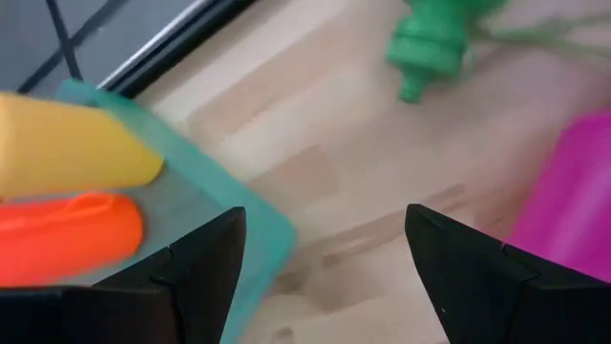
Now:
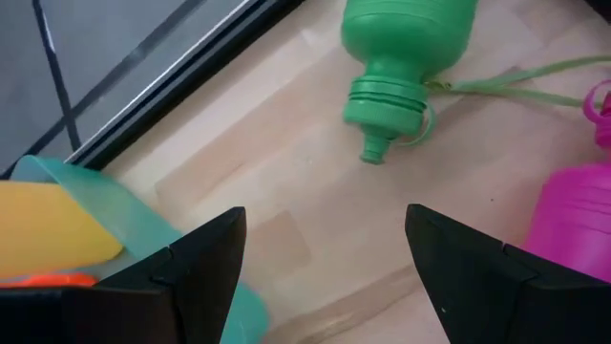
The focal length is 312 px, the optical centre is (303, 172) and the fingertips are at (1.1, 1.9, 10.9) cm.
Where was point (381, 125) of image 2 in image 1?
[421, 65]
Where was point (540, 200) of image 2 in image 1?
[558, 145]
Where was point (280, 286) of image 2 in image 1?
[308, 211]
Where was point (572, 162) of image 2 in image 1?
[595, 110]
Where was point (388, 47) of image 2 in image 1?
out of view
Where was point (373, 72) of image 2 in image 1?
[420, 12]
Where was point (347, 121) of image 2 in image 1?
[388, 60]
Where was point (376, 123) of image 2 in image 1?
[417, 63]
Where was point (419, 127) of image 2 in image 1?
[458, 69]
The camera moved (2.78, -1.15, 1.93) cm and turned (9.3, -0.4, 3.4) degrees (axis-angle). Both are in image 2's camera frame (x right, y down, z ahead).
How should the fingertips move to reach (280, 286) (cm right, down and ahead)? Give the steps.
Same point in image 1: (308, 211)
Lens distortion: small
With the camera's turn undone = (308, 211) rotated by (-9.3, 0.4, -3.4) degrees = (314, 264)
Disparity in x = 314 - 280 = 34 px
Pixels from centre = 314 - 303 = 11 px
Depth = (focal length · move right - pixels from centre · move ahead) / disparity = (312 · 2.78 - 11 · 1.93) / 34 = (867.36 - 21.23) / 34 = 846.13 / 34 = 24.9 cm
Right of the camera = (x - centre x) · depth / focal length = (280 - 303) · 24.9 / 312 = -1.8 cm
Down from the camera = (y - centre y) · depth / focal length = (286 - 172) · 24.9 / 312 = 9.1 cm
Offset = (right, down, depth) - fingertips = (-1.8, 9.1, 24.9) - (1.1, 1.9, 10.9) = (-2.9, 7.2, 14.0) cm
Would closing now pinch that exact spot? no
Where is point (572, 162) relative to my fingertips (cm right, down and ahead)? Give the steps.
Same point in image 1: (595, 110)
Lens distortion: small
With the camera's turn undone = (595, 110) rotated by (-9.3, 0.4, -3.4) degrees = (590, 144)
Disparity in x = 590 - 572 = 18 px
Pixels from centre = 590 - 303 = 287 px
Depth = (focal length · move right - pixels from centre · move ahead) / disparity = (312 · 2.78 - 287 · 1.93) / 18 = (867.36 - 553.91) / 18 = 313.45 / 18 = 17.4 cm
Right of the camera ≈ 15.2 cm
Down from the camera ≈ -0.5 cm
Offset = (right, down, depth) - fingertips = (15.2, -0.5, 17.4) - (1.1, 1.9, 10.9) = (14.1, -2.4, 6.5) cm
Would closing now pinch that exact spot? no
